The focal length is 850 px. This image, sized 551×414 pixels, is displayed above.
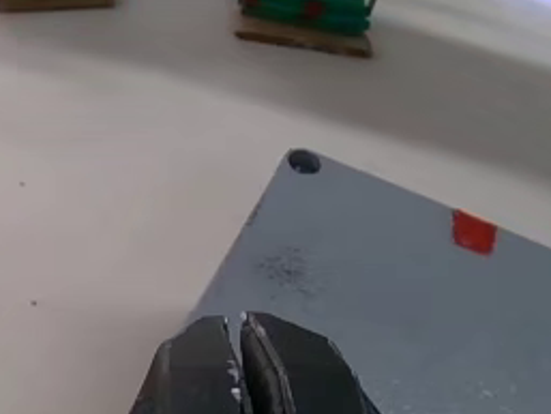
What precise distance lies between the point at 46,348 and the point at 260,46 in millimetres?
150

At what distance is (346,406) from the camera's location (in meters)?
0.073

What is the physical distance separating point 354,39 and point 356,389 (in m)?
0.259

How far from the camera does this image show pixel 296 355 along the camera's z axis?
8.0cm

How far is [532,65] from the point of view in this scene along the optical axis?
0.338 metres

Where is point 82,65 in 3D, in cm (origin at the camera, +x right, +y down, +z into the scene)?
(-6.5, -4.7, 28.1)

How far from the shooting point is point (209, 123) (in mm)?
274

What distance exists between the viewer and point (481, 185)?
0.283 metres

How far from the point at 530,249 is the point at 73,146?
5.35 inches

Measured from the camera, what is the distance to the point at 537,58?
1.124 ft

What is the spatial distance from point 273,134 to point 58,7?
0.091 metres

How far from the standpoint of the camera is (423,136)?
29.4cm

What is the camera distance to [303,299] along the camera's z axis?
162 millimetres

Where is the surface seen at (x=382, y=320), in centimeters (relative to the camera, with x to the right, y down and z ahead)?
(2.0, 2.2, 16.3)

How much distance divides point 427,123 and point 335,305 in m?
0.150

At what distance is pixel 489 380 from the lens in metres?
0.159

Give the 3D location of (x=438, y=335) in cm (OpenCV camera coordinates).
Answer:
(3.0, 2.4, 16.4)
